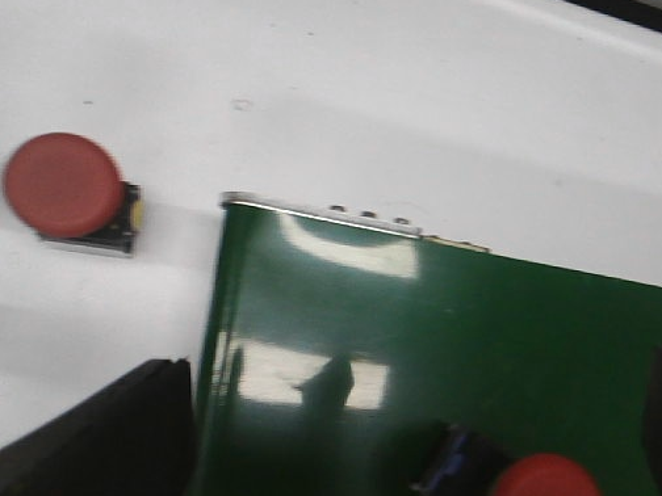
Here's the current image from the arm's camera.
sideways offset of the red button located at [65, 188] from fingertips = left: 5 inches
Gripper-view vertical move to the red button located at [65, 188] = up
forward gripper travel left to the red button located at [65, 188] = 5 inches
